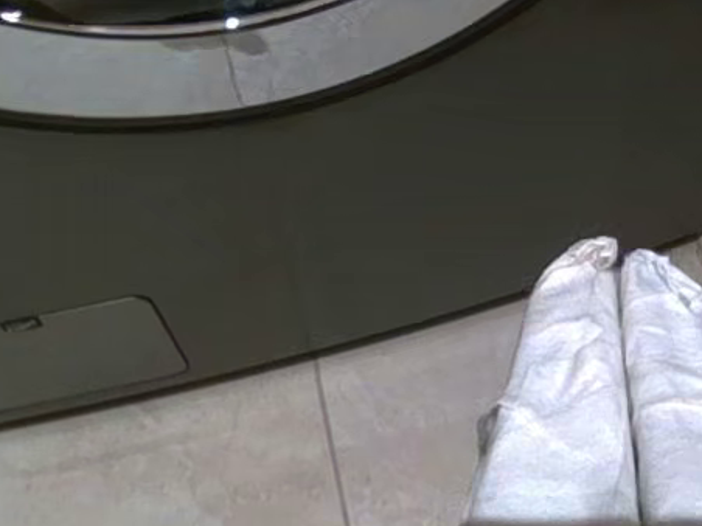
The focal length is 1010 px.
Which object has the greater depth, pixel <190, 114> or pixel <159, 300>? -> Pixel <159, 300>
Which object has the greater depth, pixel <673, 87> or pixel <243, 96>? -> Pixel <673, 87>
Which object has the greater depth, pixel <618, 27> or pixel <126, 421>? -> Pixel <126, 421>
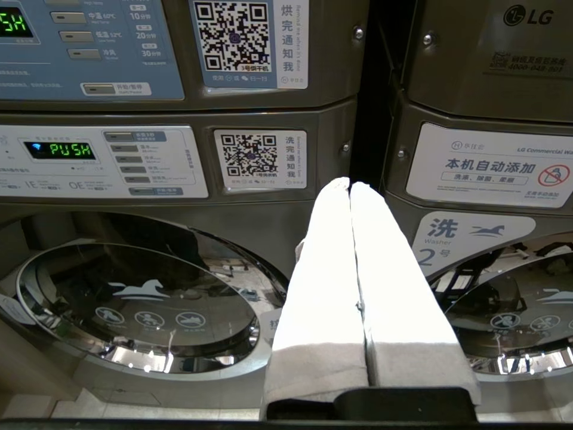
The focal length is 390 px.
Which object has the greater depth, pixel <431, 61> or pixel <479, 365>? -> Pixel <479, 365>
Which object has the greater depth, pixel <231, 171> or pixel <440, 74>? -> Pixel <231, 171>
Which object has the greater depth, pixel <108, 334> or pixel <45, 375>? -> Pixel <45, 375>
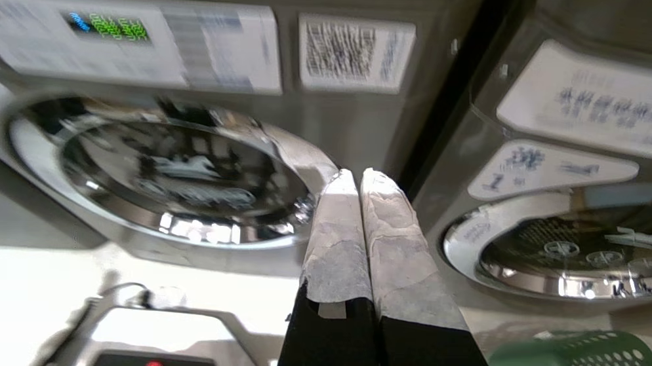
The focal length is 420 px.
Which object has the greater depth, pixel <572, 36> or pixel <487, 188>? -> Pixel <487, 188>
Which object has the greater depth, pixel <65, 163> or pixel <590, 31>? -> Pixel <65, 163>
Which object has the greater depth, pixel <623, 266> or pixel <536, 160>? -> Pixel <623, 266>
